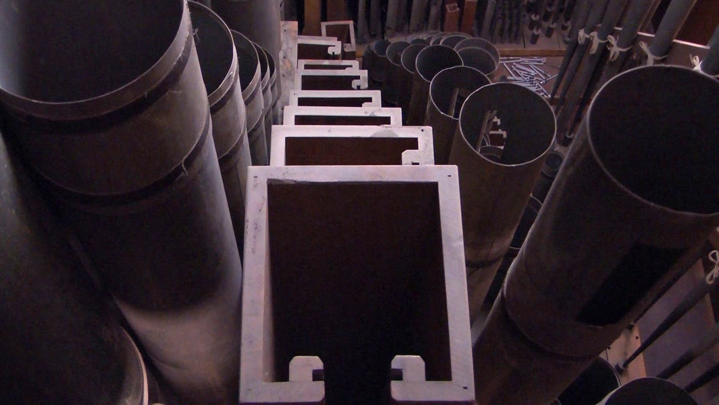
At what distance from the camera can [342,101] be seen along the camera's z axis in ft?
10.5

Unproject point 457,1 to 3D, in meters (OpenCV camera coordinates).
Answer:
(0.99, -2.03, 5.61)

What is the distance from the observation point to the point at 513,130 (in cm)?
259

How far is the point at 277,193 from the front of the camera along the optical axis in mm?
1513

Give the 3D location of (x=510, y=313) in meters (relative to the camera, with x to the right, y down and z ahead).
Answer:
(0.48, 0.35, 1.76)

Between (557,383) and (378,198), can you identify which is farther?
(557,383)

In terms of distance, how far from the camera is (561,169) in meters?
1.36

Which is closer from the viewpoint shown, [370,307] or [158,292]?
[158,292]

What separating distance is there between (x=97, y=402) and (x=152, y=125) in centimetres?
77

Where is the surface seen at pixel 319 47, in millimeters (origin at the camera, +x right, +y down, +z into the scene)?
(-293, -1135, 4078)

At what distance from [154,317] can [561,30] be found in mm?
5560

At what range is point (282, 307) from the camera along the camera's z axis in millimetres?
1863

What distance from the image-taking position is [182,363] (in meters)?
1.87

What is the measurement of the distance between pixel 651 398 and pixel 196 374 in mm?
1794

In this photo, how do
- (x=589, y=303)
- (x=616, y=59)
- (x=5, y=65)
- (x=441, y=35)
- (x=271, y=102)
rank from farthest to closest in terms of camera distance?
(x=441, y=35) > (x=616, y=59) > (x=271, y=102) > (x=589, y=303) > (x=5, y=65)

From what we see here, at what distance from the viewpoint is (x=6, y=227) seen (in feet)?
3.36

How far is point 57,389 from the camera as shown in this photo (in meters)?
1.24

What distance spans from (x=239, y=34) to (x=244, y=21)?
1.25 ft

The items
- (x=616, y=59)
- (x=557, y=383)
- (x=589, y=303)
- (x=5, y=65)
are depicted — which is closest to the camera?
(x=5, y=65)

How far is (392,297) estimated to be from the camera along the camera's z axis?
77.6 inches

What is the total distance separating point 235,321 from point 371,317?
50 centimetres

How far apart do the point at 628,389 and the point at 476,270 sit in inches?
31.2
